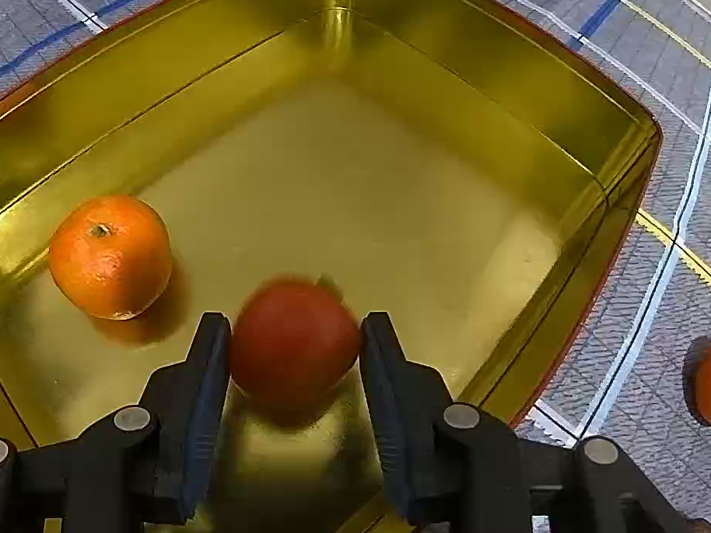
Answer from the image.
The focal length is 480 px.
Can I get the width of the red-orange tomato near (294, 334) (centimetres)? ~2.8 centimetres
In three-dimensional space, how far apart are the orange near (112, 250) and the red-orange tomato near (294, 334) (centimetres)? ~6.2 centimetres
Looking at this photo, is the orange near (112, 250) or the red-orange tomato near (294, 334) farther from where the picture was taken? The orange
